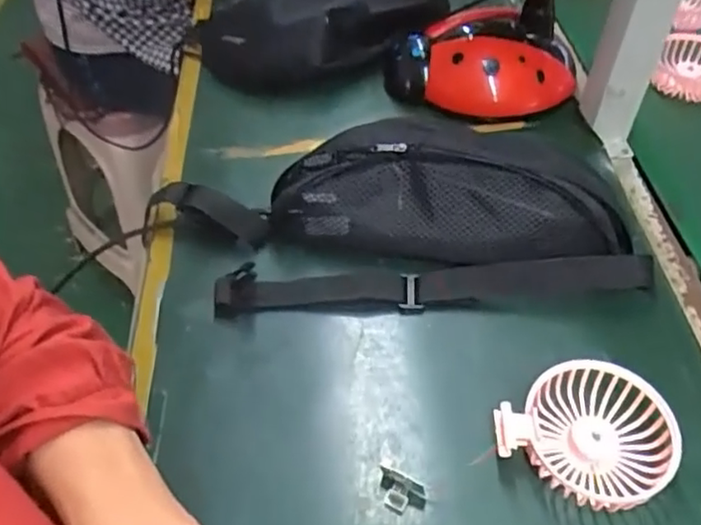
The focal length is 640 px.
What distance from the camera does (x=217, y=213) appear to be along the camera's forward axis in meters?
0.519

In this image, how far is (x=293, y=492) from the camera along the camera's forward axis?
0.405 meters

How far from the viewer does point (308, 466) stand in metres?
0.415

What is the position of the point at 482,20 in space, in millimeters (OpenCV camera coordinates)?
(134, -246, 633)

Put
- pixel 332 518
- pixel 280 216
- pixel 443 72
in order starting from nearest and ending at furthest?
1. pixel 332 518
2. pixel 280 216
3. pixel 443 72

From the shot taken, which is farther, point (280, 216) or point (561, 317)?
point (280, 216)

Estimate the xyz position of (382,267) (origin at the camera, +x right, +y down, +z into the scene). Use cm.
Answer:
(2.6, 0.4, 50.5)

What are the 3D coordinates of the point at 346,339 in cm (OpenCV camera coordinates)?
(-0.3, 5.6, 47.0)

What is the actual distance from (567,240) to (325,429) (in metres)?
0.220

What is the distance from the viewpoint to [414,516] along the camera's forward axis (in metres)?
0.396

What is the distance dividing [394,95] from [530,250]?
262 millimetres

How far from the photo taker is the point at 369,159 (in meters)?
0.494

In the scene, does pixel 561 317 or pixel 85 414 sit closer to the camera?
pixel 85 414

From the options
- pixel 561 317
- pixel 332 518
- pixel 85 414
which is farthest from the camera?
pixel 561 317

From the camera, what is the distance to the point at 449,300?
1.583ft

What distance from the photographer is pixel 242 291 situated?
491 millimetres

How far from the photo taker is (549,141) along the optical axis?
556mm

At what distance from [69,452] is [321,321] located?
0.197 meters

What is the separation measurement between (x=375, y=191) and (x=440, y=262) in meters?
0.075

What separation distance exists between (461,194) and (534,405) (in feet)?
0.549

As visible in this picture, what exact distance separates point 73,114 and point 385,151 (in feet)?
2.508

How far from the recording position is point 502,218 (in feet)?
1.562

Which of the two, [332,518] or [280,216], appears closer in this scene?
[332,518]
